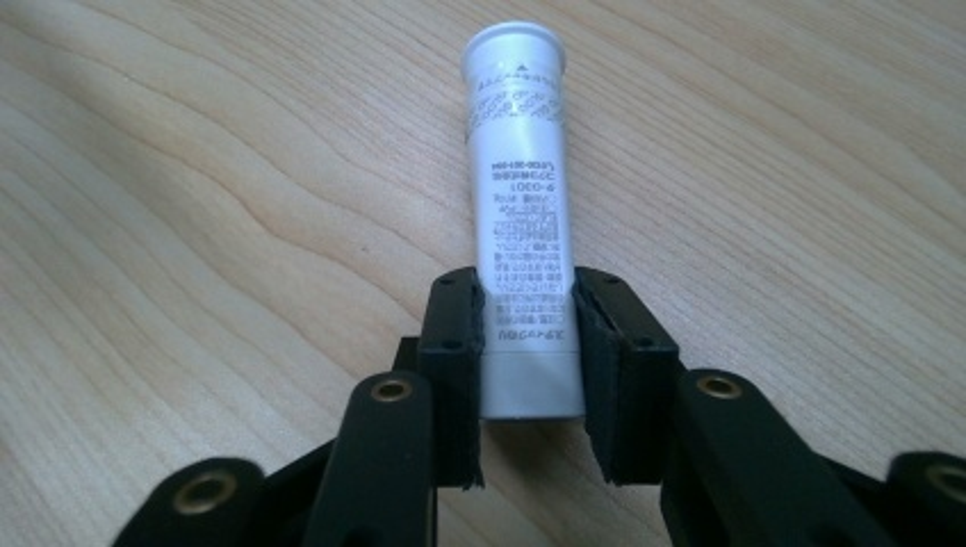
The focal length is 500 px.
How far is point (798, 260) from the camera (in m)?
0.120
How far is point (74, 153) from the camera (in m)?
0.132
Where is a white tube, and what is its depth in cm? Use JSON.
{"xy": [522, 229], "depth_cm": 8.5}
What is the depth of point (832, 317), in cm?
11.4
